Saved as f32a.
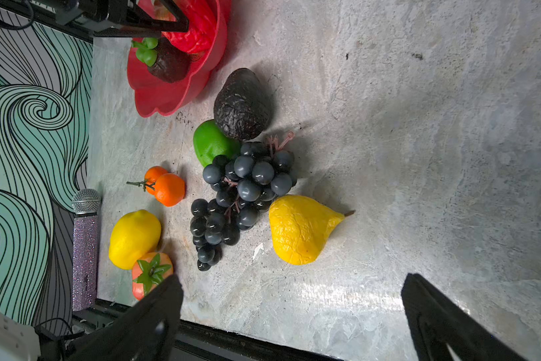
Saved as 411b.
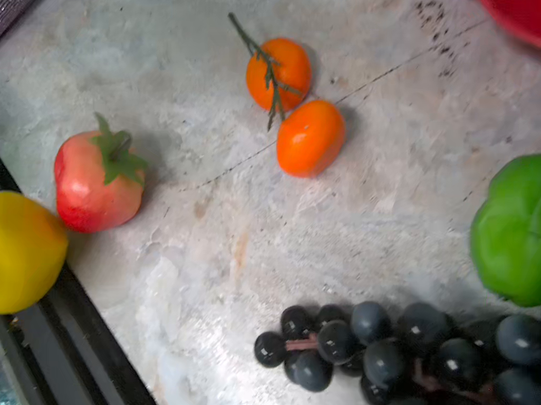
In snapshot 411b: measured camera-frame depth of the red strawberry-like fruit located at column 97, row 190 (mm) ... 216
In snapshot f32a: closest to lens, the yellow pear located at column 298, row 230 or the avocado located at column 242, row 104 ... yellow pear
